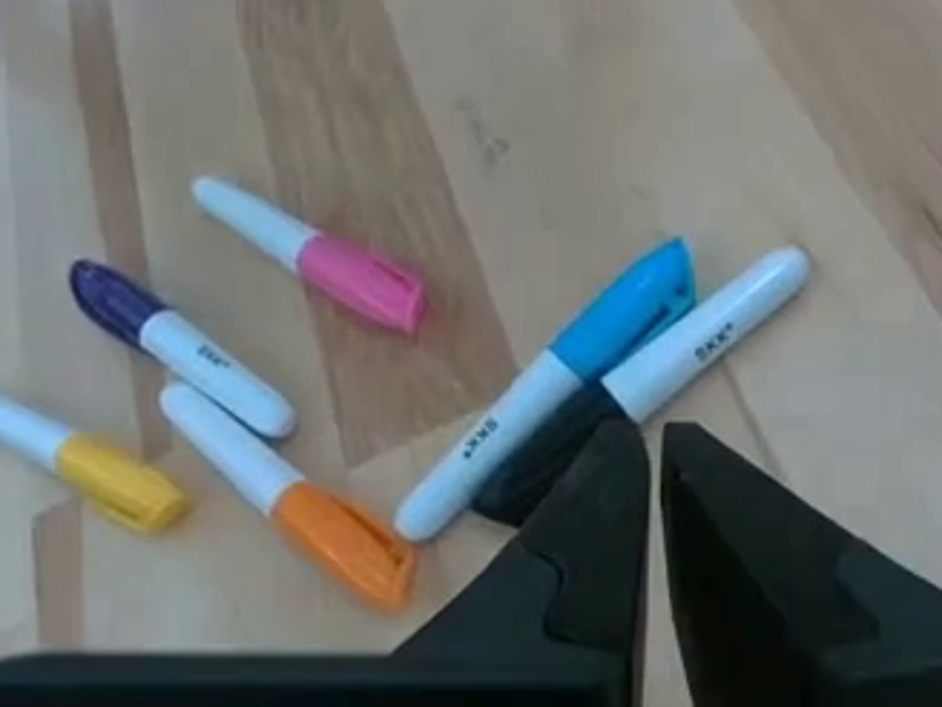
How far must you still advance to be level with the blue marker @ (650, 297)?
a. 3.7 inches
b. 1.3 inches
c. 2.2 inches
a.
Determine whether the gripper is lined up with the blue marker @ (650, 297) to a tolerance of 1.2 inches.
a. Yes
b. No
a.
